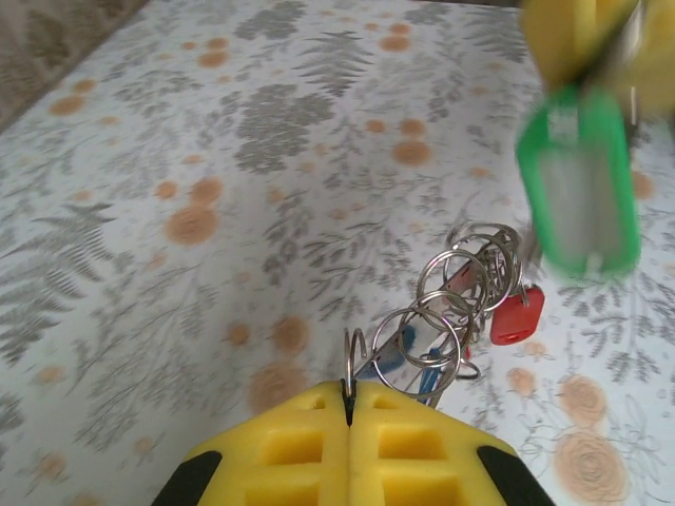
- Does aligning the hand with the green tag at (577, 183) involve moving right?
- Yes
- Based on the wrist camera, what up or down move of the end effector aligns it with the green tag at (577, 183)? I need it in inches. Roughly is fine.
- Up by 2 inches
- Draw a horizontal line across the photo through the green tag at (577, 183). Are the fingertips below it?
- Yes
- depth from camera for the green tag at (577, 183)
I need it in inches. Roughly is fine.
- 4 inches
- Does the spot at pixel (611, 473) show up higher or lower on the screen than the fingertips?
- Lower
